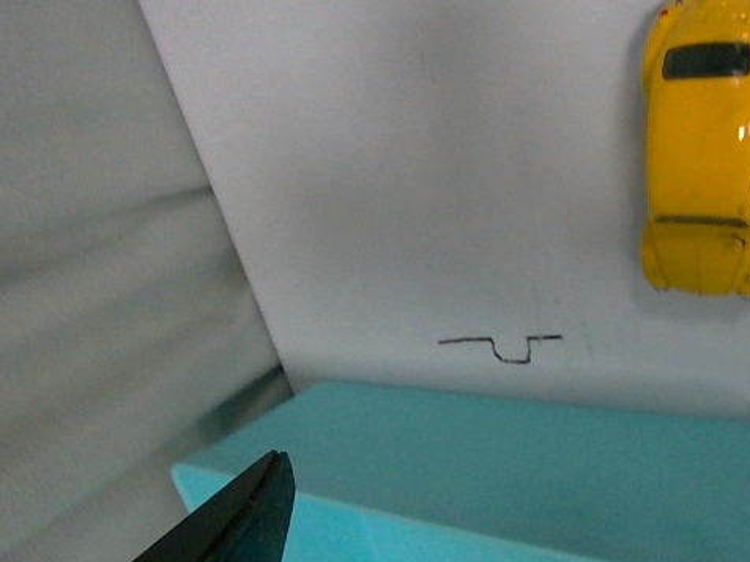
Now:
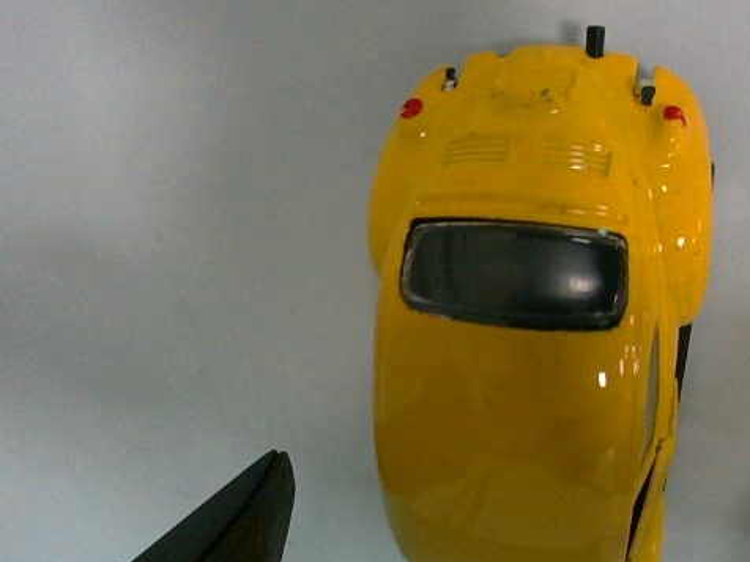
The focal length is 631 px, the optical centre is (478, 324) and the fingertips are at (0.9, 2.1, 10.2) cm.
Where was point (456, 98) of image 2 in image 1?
[682, 7]
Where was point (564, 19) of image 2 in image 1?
out of view
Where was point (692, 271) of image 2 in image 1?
out of view
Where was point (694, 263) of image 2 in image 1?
out of view
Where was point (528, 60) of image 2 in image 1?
out of view
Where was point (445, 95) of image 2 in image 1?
[677, 7]
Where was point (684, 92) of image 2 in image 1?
out of view
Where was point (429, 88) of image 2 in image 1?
[670, 5]
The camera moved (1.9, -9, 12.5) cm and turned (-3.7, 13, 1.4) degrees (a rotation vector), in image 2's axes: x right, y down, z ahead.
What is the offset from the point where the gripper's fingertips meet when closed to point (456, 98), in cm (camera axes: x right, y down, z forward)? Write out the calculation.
In image 1: (682, 7)
Lens distortion: small
With the camera's turn undone = (682, 7) rotated by (3.7, -13, -1.4) degrees = (528, -33)
Shift in y = -33 - 98 = -131 px
Pixels from centre = -33 - 324 = -357 px
Depth = (focal length × move down - pixels from centre × move ahead) / shift = (631 × (-9) - (-357) × 12.5) / (-131) = (-5679 - (-4462.5)) / (-131) = -1216.5 / (-131) = 9.3 cm
Right of the camera = (x - centre x) × depth / focal length = (456 - 478) × 9.3 / 631 = -0.3 cm
Down from the camera = (y - centre y) × depth / focal length = (98 - 324) × 9.3 / 631 = -3.3 cm
From the fingertips = (right, down, depth) - fingertips = (-0.3, -3.3, 9.3) - (0.9, 2.1, 10.2) = (-1.2, -5.4, -0.9) cm
Between the fingers? no
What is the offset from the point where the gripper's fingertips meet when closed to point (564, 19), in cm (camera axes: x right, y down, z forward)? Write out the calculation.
In image 1: out of view, so can't triangulate
Estimated depth ≈ 9.0 cm
Right of the camera = (x - centre x) × depth / focal length = (564 - 478) × 9.0 / 631 = 1.2 cm
Down from the camera = (y - centre y) × depth / focal length = (19 - 324) × 9.0 / 631 = -4.4 cm
From the fingertips = (right, down, depth) - fingertips = (1.2, -4.4, 9.0) - (0.9, 2.1, 10.2) = (0.3, -6.5, -1.2) cm
Between the fingers? no
